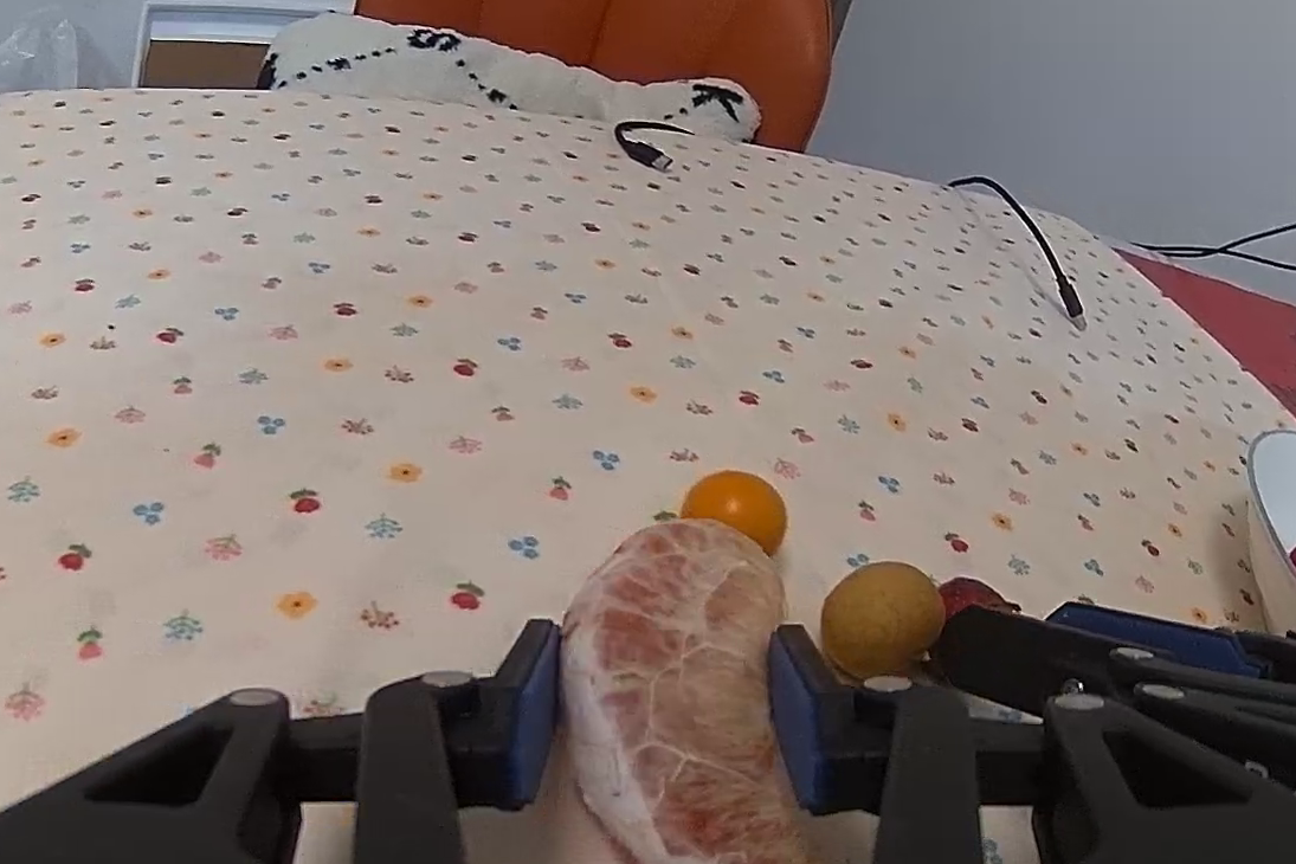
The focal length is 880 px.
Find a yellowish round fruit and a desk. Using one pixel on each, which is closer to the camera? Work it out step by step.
Yellowish round fruit: at (878, 617), depth ≈ 17.7 cm
Desk: at (206, 354), depth ≈ 22.1 cm
Comparison: 17.7 < 22.1
Closer: yellowish round fruit
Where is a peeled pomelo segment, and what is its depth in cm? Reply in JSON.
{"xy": [681, 697], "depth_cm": 13.6}
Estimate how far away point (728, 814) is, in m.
0.12
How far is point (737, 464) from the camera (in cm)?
24.7
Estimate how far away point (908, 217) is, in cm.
48.6
